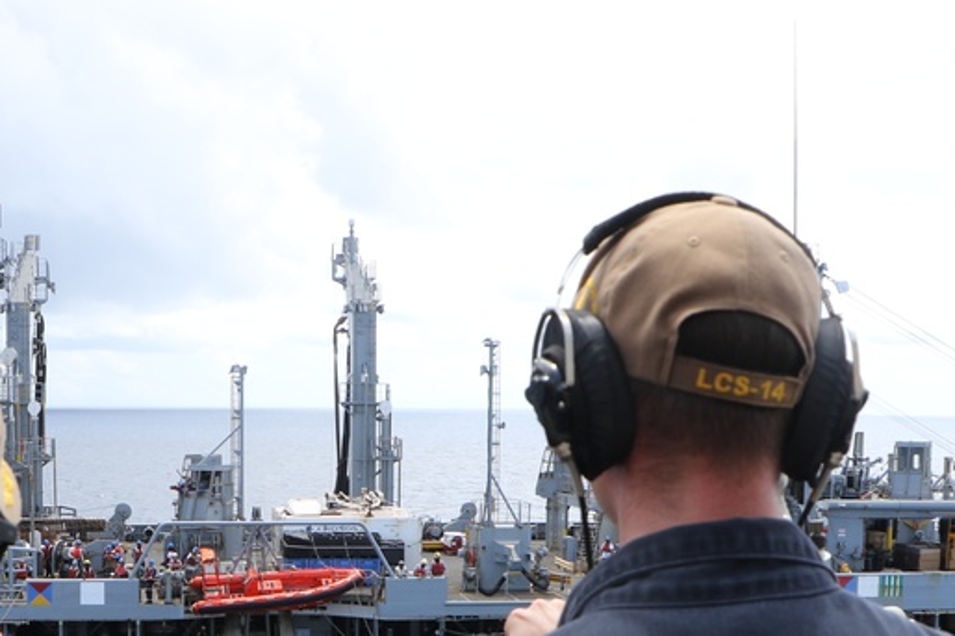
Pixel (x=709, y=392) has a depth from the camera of 111.1 centimetres.
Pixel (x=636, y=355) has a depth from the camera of 113.2 centimetres.
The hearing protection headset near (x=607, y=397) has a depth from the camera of 113.3 centimetres.
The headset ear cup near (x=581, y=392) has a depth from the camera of 113.9 centimetres.
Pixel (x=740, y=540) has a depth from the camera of 109.8 centimetres.
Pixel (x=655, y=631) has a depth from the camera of 107.9 centimetres.
